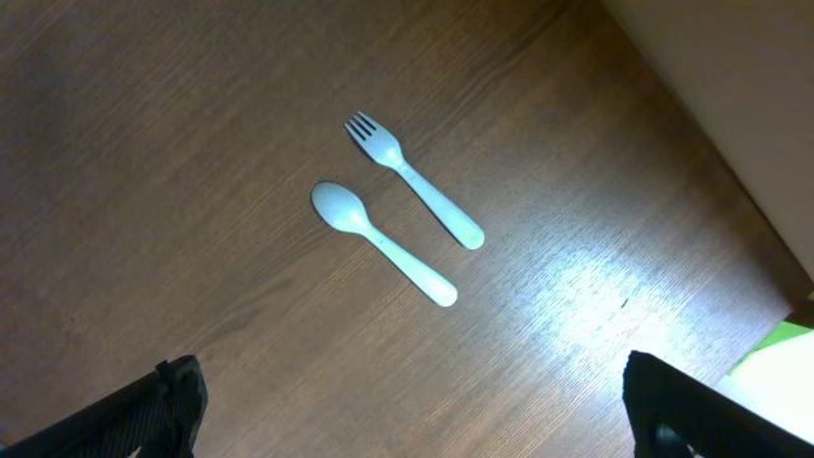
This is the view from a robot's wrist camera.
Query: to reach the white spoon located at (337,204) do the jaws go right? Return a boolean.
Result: False
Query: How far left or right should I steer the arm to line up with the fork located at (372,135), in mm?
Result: left by 29
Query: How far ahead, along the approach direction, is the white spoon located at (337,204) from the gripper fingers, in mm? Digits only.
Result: 257
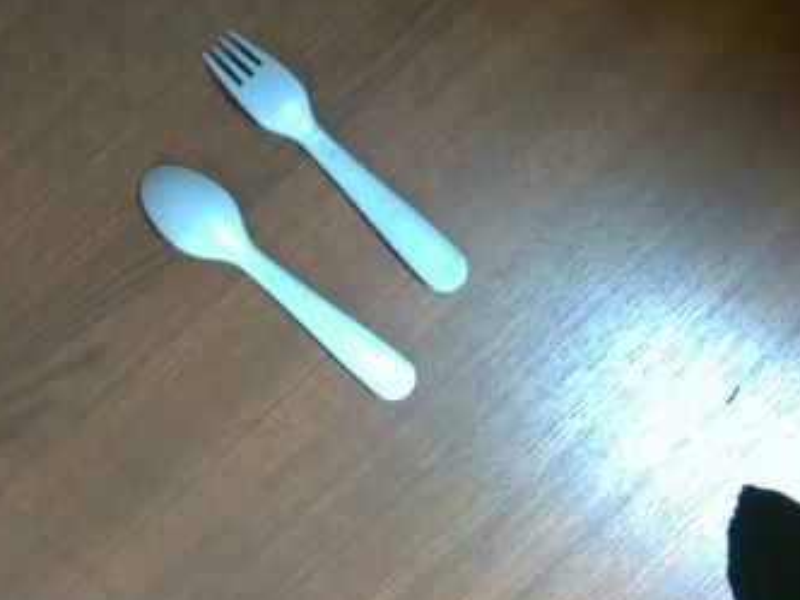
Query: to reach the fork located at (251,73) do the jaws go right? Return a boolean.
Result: False
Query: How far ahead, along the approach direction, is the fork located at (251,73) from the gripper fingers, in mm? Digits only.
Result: 283
